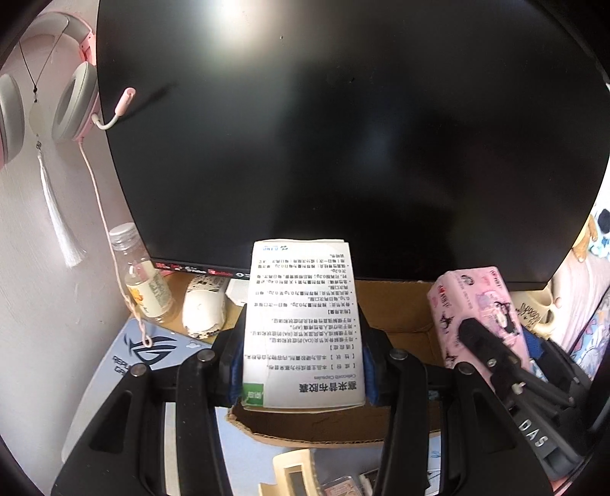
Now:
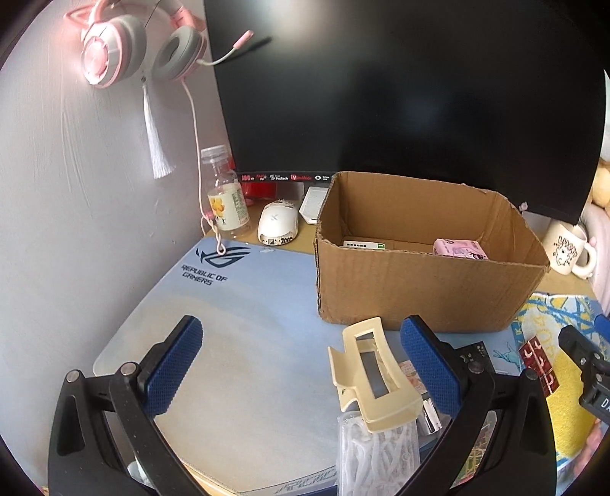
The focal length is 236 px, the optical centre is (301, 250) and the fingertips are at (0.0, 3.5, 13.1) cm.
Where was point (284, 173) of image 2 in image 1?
[201, 266]
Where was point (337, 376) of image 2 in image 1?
out of view
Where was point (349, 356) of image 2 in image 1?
[278, 488]
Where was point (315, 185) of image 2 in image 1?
[238, 279]
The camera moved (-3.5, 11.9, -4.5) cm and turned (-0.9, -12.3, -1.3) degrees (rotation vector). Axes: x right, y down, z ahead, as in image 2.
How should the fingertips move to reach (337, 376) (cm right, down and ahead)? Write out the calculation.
In image 1: out of view, so can't triangulate
Depth by eye ≈ 14.5 cm
Right of the camera ≈ 2.5 cm
Down from the camera ≈ 8.7 cm
Offset = (right, down, depth) − fingertips = (2.5, 8.7, 14.5) − (0.0, 3.5, 13.1) = (2.5, 5.2, 1.4) cm
Would the fingertips close on that exact spot? no
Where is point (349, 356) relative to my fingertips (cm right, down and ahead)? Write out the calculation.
In image 1: (278, 488)
Lens distortion: too large to triangulate
Depth by eye ≈ 17.2 cm
Right of the camera ≈ 3.8 cm
Down from the camera ≈ 8.5 cm
Offset = (right, down, depth) − fingertips = (3.8, 8.5, 17.2) − (0.0, 3.5, 13.1) = (3.8, 5.0, 4.1) cm
Would the fingertips close on that exact spot? no
